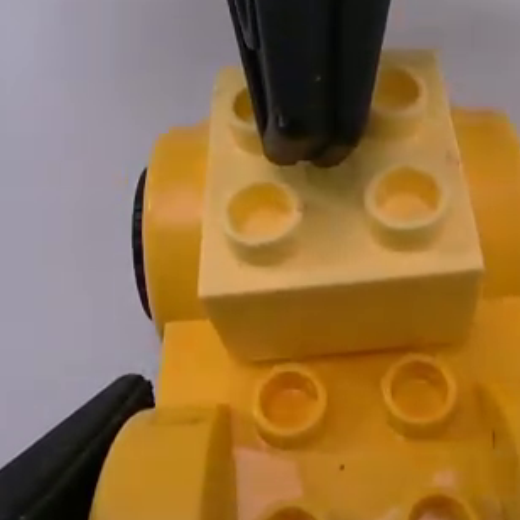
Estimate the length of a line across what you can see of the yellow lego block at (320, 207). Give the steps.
Physical size ≈ 3.2 cm
Edge pixels: (204, 220), (467, 192)
Size in pixels = √((467 - 204)² + (220 - 192)²) = 264 px
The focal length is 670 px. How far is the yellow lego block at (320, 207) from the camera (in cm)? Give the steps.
Distance from the camera = focal length · physical size / size in pixels = 670 · 3.2 / 264 = 8.1 cm
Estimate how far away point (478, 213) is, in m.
0.095
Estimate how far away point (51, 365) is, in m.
0.110
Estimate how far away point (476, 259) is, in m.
0.077
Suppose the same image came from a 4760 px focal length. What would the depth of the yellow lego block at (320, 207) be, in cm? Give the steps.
Distance from the camera = focal length · physical size / size in pixels = 4760 · 3.2 / 264 = 57.7 cm
